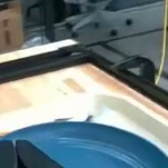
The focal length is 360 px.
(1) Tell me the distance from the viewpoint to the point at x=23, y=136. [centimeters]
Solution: 52.7 centimeters.
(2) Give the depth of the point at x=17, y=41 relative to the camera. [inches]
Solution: 139.1 inches.
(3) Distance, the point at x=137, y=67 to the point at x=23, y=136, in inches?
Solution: 13.1 inches.
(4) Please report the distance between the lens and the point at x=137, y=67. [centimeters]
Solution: 77.9 centimeters.
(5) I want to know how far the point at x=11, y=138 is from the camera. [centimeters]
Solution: 51.7 centimeters.
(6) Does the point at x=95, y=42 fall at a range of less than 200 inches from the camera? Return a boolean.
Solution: True
